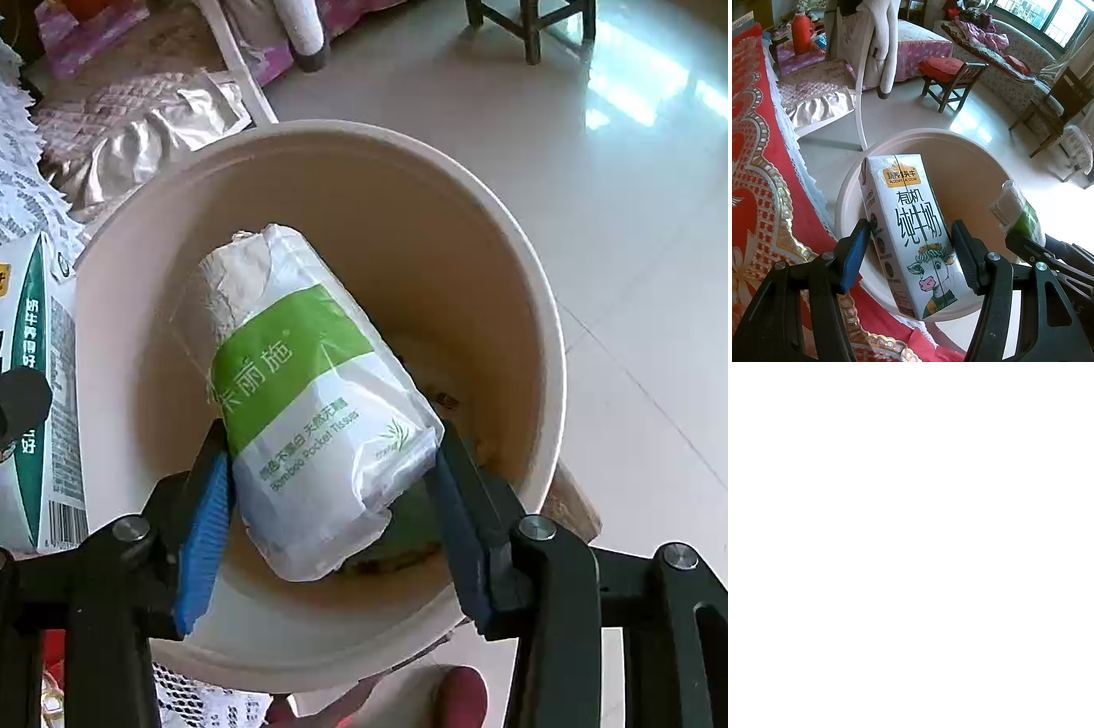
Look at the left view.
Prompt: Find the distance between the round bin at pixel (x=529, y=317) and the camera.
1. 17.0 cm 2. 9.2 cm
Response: 1

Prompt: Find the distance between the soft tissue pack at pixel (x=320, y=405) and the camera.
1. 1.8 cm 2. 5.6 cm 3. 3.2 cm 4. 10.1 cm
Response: 4

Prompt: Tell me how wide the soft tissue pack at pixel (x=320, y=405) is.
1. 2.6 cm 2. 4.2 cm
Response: 2

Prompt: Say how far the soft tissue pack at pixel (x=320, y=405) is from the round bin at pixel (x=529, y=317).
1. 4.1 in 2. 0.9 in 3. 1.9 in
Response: 1

